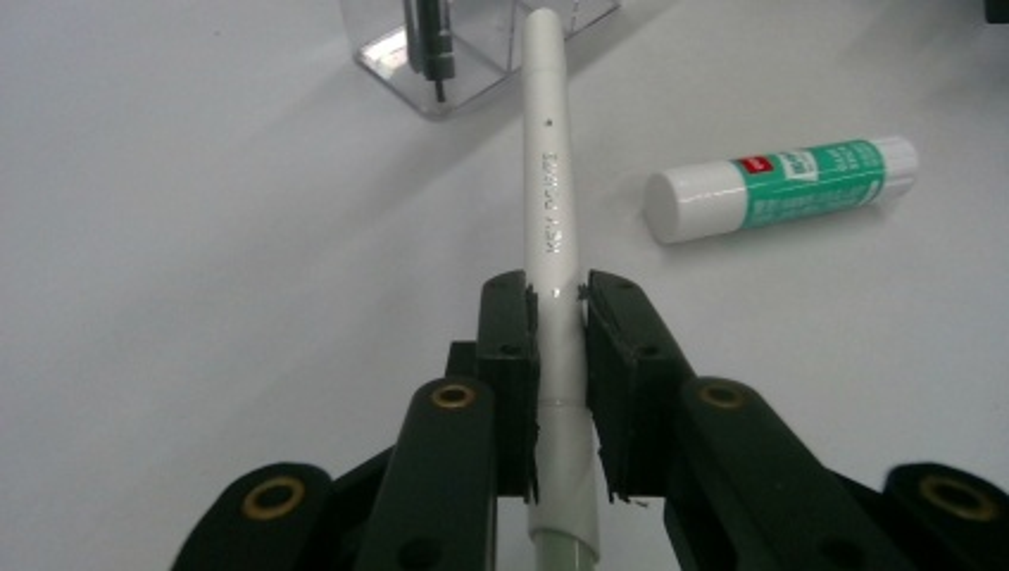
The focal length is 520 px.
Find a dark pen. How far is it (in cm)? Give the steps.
Position in the image: (427, 41)
Opposite edges: (407, 52), (452, 48)
Span in the image = sqrt((452 - 407)**2 + (52 - 48)**2) = 45 px
Physical span ~ 1.7 cm
Depth = focal length * physical span / span in the image = 520 * 1.7 / 45 = 19.6 cm
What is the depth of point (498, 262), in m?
0.181
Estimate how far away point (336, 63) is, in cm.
22.5
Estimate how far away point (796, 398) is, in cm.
16.2
